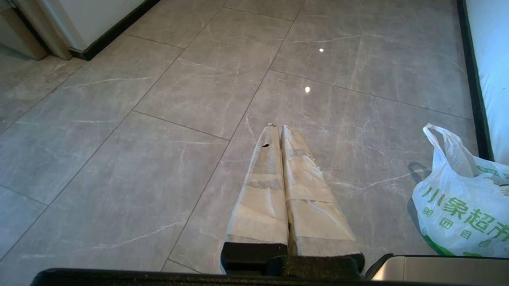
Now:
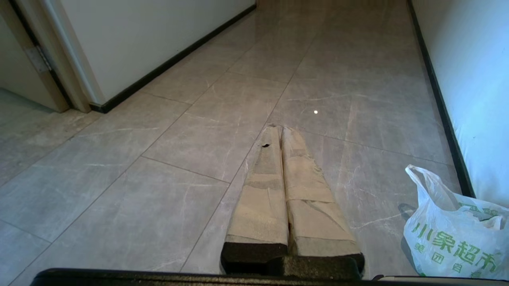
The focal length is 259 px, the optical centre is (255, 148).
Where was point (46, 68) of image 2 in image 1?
[8, 6]
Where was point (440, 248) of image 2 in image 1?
[451, 213]
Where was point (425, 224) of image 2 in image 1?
[438, 189]
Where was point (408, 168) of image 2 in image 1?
[426, 128]
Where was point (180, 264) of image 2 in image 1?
[180, 227]
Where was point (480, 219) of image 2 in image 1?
[499, 185]
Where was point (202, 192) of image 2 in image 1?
[200, 151]
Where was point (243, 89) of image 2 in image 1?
[243, 28]
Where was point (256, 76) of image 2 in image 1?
[257, 13]
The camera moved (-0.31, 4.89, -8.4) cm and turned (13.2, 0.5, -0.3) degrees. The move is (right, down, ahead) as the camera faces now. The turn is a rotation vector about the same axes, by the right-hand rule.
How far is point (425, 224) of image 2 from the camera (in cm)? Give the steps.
In image 1: (438, 189)
Lens distortion: small
Corrected for the turn = (438, 189) rotated by (-13.2, -0.5, 0.3) degrees = (446, 254)
Shift in y = 254 − 224 = 30 px
Pixels from centre = 254 − 148 = 106 px
Depth = (focal length × move down − pixels from centre × move ahead) ÷ shift = (259 × 4.89 − 106 × (-8.4)) ÷ 30 = (1266.51 − (-890.4)) ÷ 30 = 2156.91 ÷ 30 = 71.9 cm
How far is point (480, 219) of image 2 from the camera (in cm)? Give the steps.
In image 1: (499, 185)
Lens distortion: small
Corrected for the turn = (499, 185) rotated by (-13.2, -0.5, 0.3) degrees = (510, 250)
Shift in y = 250 − 219 = 31 px
Pixels from centre = 250 − 148 = 102 px
Depth = (focal length × move down − pixels from centre × move ahead) ÷ shift = (259 × 4.89 − 102 × (-8.4)) ÷ 31 = (1266.51 − (-856.8)) ÷ 31 = 2123.31 ÷ 31 = 68.5 cm
